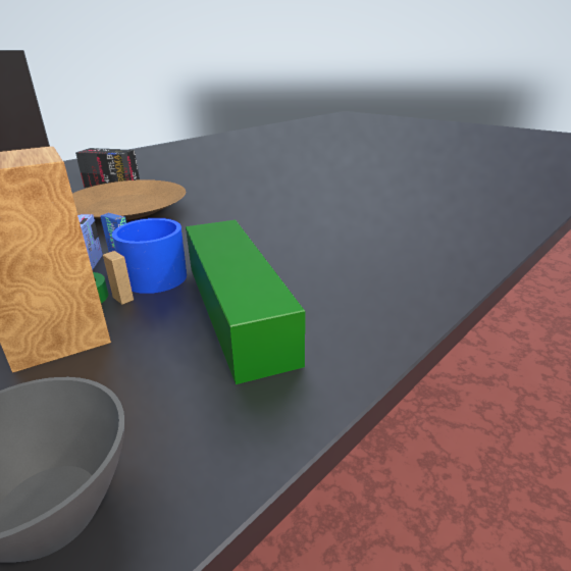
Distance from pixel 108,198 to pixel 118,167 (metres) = 0.075
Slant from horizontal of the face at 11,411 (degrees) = 71
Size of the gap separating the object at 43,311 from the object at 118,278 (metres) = 0.022
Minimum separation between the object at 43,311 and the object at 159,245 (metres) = 0.044
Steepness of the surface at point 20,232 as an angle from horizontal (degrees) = 90
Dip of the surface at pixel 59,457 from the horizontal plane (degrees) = 60
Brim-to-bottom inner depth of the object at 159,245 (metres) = 0.054
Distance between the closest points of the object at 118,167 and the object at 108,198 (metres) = 0.013
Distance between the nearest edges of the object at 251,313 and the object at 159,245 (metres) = 0.005
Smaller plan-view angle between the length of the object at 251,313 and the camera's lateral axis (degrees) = 70
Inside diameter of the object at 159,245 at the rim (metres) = 0.064
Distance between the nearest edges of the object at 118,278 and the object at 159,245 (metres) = 0.007
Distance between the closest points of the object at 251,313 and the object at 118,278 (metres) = 0.069
